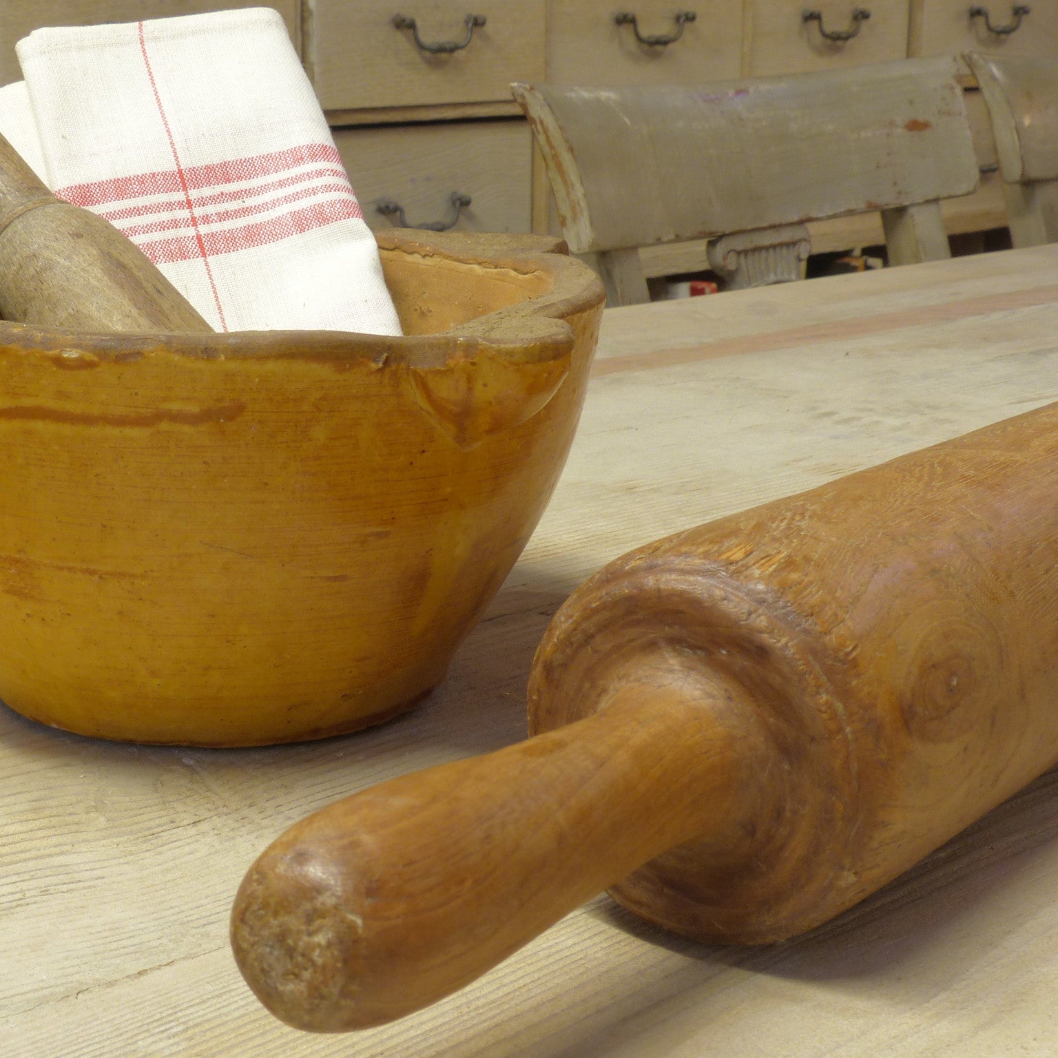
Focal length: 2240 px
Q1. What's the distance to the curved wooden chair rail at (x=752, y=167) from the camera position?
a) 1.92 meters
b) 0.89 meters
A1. a

